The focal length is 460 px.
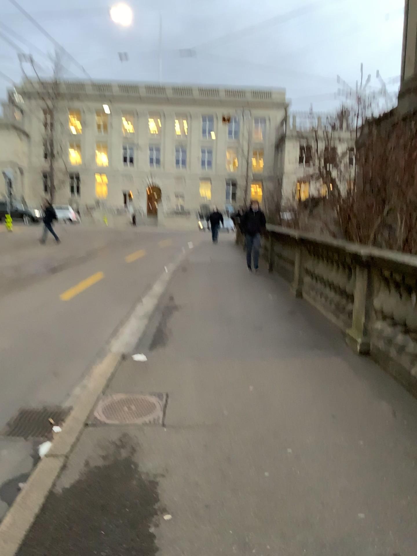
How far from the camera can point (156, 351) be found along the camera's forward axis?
4.83m

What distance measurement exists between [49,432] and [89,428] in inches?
12.8

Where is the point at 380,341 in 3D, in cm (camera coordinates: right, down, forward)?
(170, 68, 453)

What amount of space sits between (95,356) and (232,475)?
2764 mm

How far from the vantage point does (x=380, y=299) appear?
15.1 ft

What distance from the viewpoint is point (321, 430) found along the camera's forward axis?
3.13 m

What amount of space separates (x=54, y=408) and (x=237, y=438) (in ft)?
5.25

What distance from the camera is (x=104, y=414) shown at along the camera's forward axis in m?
3.33

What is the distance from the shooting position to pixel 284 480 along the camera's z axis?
2545mm

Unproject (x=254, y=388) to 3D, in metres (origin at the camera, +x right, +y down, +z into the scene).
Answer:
(0.39, 0.98, 3.85)

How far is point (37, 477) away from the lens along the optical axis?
2512 mm

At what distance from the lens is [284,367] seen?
4.40 meters

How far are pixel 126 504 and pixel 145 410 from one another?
1.08m

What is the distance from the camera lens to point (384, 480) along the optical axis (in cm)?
256

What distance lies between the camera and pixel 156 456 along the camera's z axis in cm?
278

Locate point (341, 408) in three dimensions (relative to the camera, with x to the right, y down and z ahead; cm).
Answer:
(101, 103, 347)

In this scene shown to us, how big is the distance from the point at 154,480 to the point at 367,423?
1.58 meters
